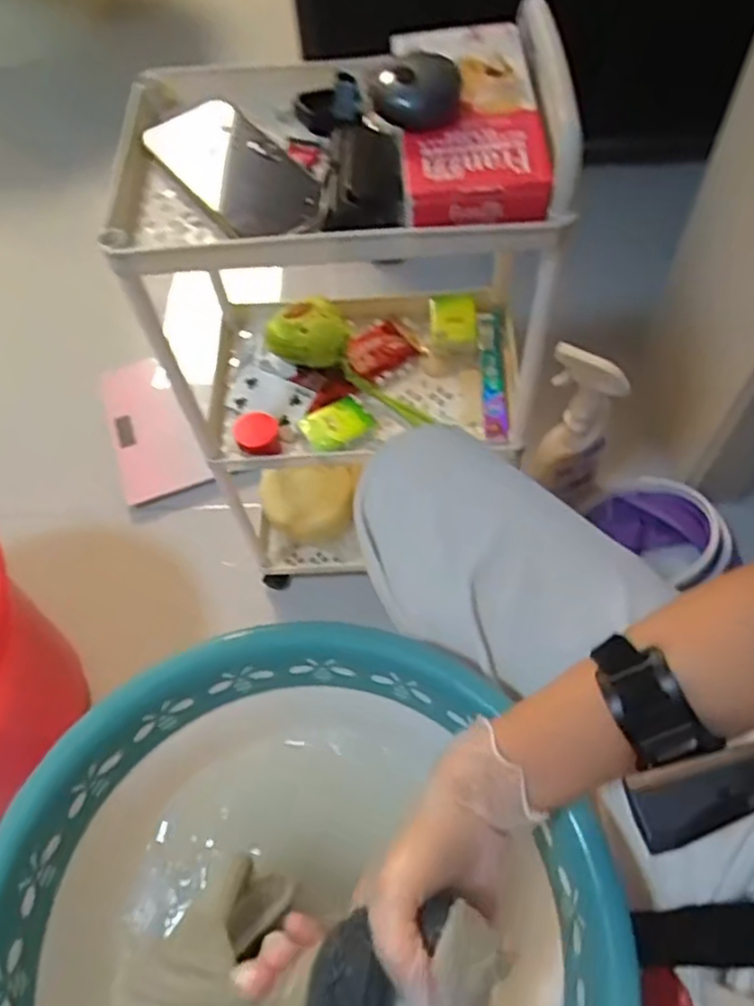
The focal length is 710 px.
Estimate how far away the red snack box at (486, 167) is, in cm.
45.9
